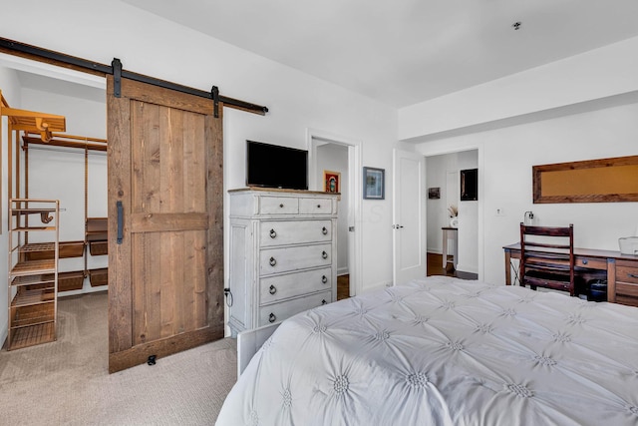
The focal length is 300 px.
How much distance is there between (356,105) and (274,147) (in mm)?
1687

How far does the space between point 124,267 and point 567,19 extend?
3979mm

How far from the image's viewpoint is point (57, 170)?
3.85 meters

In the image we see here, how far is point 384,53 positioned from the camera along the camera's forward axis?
3.01 m

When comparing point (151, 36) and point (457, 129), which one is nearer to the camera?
point (151, 36)

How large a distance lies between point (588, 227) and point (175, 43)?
15.0 ft

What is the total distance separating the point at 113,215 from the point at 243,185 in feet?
3.54

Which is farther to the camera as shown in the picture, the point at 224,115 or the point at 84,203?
the point at 84,203

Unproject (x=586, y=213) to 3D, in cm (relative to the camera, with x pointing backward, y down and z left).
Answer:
(-339, 1, -300)

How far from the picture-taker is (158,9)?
2.33 m

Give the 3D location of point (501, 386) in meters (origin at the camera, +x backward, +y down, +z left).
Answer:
(-0.84, 0.48, -0.51)

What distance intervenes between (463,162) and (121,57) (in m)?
5.50

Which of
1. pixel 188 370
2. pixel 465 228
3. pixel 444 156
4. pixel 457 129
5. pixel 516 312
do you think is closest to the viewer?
pixel 516 312

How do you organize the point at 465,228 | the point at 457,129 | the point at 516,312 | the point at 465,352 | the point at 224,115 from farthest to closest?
1. the point at 465,228
2. the point at 457,129
3. the point at 224,115
4. the point at 516,312
5. the point at 465,352

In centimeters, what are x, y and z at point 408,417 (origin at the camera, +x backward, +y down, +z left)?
(-84, 57, -25)

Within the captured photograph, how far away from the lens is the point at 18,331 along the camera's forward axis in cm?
278

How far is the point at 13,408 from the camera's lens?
175cm

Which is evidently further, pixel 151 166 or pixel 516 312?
pixel 151 166

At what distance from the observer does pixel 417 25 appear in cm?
254

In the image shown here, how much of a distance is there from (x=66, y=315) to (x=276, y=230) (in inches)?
103

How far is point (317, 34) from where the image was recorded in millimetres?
2691

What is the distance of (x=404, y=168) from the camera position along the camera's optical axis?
4418mm

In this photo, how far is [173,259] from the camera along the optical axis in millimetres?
2463
